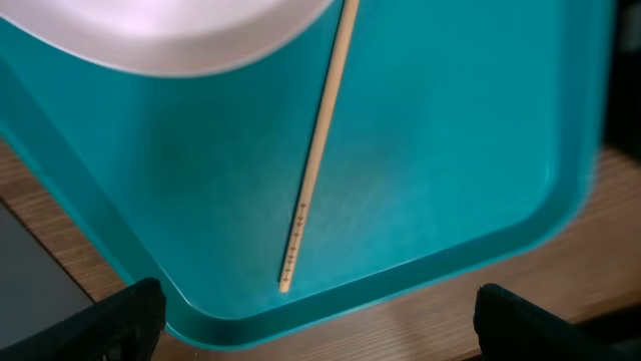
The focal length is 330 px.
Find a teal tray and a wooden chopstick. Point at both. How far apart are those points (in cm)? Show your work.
Teal tray: at (165, 156), depth ≈ 18.3 cm
Wooden chopstick: at (328, 101), depth ≈ 17.6 cm
Difference in the image plane ≈ 9.6 cm
Depth difference = 18.3 − 17.6 = 0.7 cm
Total distance = √(difference in the image plane² + depth difference²) = √(9.6² + 0.7²) = 9.6 cm
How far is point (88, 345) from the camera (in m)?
0.065
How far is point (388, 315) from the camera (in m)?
0.269
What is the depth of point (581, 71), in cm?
18.2
